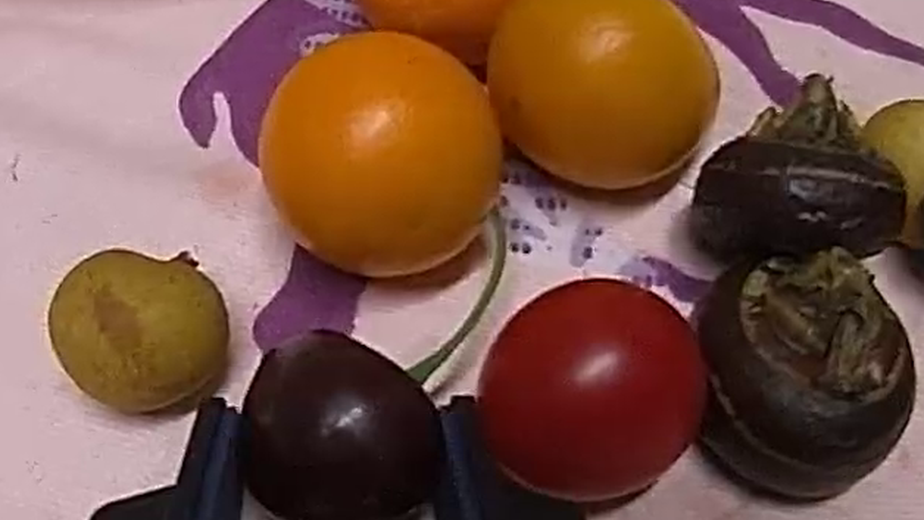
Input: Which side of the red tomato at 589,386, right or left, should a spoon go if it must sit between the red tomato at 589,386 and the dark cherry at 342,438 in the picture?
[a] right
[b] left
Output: [b]
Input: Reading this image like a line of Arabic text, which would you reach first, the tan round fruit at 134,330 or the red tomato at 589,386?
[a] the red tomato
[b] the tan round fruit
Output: [a]
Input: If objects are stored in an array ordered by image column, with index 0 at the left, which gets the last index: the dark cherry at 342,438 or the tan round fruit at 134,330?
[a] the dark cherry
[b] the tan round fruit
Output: [a]
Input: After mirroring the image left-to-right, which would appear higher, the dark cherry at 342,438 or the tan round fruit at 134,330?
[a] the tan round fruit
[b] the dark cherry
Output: [a]
